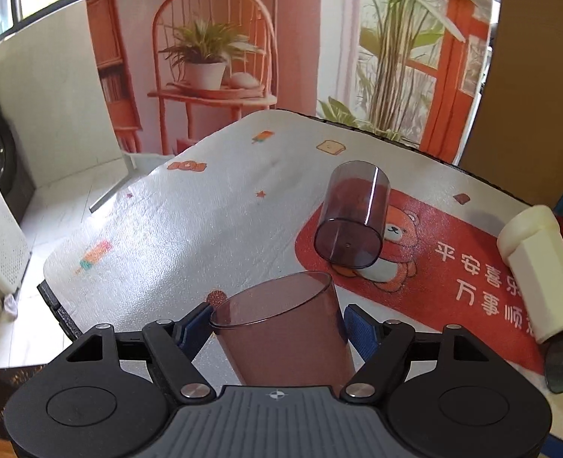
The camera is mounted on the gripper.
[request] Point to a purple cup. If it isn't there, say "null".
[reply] (351,220)
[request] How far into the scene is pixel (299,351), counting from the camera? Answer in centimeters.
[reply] 11.0 centimetres.
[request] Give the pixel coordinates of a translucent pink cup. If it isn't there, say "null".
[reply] (282,336)
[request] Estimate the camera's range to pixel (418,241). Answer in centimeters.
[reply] 29.2 centimetres.
